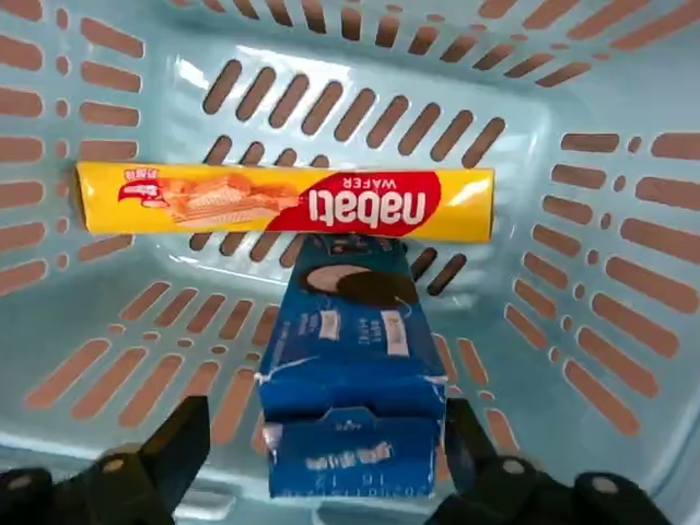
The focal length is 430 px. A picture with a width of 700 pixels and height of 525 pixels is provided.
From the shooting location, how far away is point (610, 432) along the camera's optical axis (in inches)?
7.24

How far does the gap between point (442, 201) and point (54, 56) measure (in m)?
0.19

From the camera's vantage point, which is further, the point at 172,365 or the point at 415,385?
the point at 172,365

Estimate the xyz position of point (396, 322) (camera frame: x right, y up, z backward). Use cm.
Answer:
(1.7, -2.1, -16.4)

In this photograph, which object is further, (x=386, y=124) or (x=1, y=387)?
(x=386, y=124)

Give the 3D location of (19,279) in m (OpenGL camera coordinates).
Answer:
(-0.155, -0.005, -0.195)

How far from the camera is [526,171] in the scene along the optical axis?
286 mm

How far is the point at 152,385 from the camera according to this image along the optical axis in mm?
199

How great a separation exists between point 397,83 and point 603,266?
0.16m

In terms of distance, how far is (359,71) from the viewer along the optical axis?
0.27 meters

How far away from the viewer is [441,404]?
5.34 inches

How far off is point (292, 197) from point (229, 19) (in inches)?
5.28

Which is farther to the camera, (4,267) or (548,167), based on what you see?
(548,167)

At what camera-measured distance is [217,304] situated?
28.0 centimetres

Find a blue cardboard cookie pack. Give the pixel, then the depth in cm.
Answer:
(352, 383), 13.4 cm

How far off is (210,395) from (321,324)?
0.08 meters

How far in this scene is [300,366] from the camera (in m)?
0.14

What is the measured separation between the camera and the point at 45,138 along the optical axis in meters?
0.19

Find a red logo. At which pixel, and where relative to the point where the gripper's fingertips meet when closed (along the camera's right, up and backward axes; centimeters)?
[366,206], offset (1.5, 7.9, -4.0)
